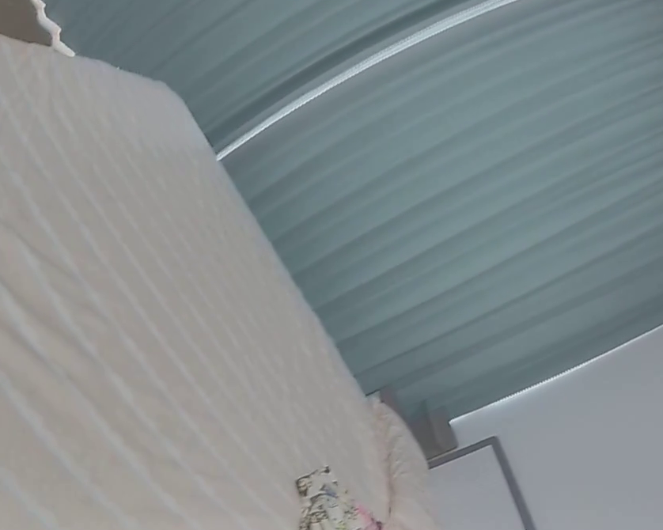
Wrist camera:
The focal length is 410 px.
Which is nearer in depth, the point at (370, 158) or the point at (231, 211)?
The point at (231, 211) sits closer.
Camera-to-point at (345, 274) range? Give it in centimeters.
Around 197 cm.
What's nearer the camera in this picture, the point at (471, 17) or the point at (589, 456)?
I'd say the point at (589, 456).
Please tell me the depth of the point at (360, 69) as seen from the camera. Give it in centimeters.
174 cm, roughly.
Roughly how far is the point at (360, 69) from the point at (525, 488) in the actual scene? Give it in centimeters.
189 cm or so.
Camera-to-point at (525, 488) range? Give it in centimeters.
Estimated at 144 cm.
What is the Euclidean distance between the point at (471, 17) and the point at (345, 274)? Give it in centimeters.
About 128 cm.
